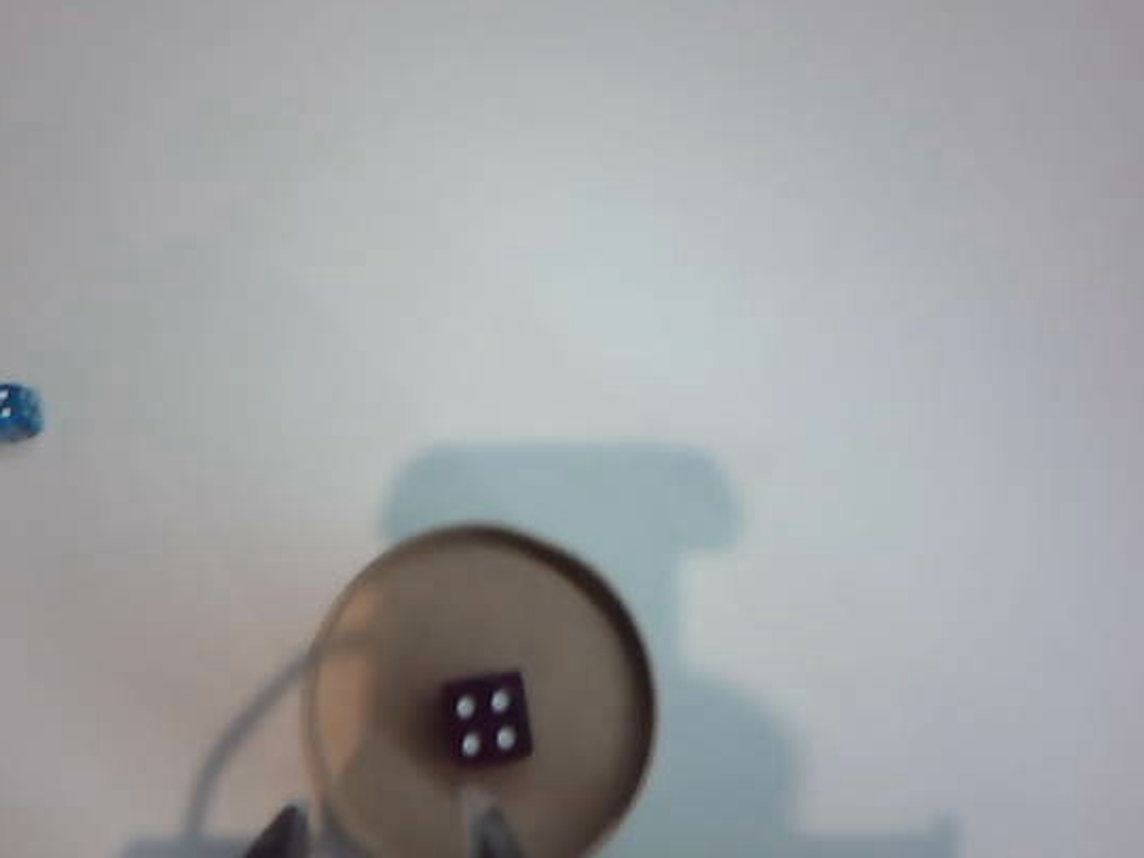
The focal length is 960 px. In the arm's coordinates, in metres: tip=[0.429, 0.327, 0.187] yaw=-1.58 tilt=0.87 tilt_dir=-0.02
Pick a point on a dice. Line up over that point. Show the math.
Dice: at (487, 717)
Where the gripper would land: (417, 788)
Gap right in the picture ≈ 0.010 m
Gap up in the picture ≈ 0.010 m
Picture right, in the arm's axes = (cos(yaw), sin(yaw)) = (cos(-1.58), sin(-1.58)) = (-0.009, -1.000)
Picture up, in the arm's axes = (-sin(yaw), cos(yaw)) = (1.000, -0.009)
Move = gap right × picture right + gap up × picture up = 0.010 × (-0.009, -1.000) + 0.010 × (1.000, -0.009) = (0.010, -0.010) m
New position = tip + move = (0.429, 0.327) + (0.010, -0.010) = (0.439, 0.317) m
Length of the move = √(0.010² + (-0.010)²) = 0.014 m
Lined up before moving (within 0.02 m)? 0.014 < 0.02, so yes
